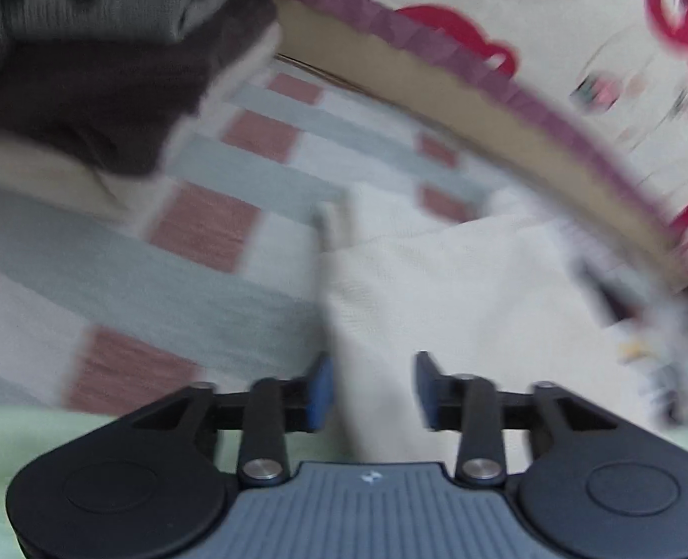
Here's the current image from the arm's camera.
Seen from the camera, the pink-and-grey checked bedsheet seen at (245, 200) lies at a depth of 28.5 cm.
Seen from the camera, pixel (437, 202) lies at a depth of 39.5 cm.
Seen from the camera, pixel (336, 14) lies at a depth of 41.7 cm.
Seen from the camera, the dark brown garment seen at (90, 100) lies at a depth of 14.2 cm.
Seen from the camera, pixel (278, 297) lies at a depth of 24.6 cm.
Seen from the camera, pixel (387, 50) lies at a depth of 45.3 cm.
